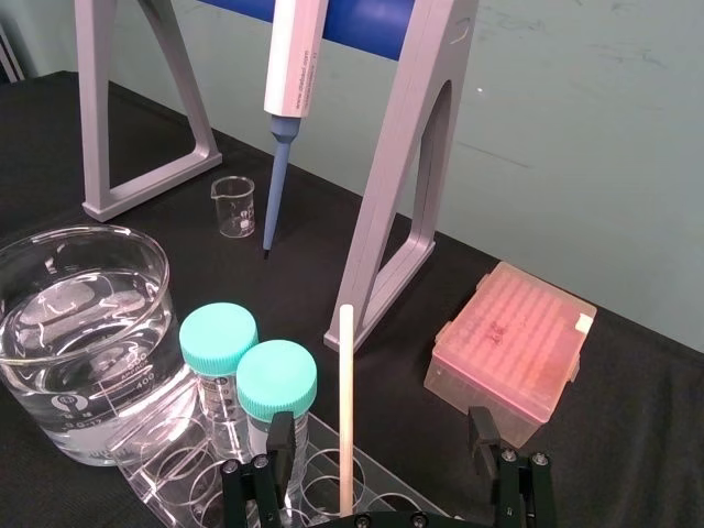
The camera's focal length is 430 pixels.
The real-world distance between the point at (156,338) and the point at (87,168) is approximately 26.2 cm.
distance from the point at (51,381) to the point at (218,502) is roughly 11.5 cm
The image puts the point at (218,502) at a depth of 24.8 cm.
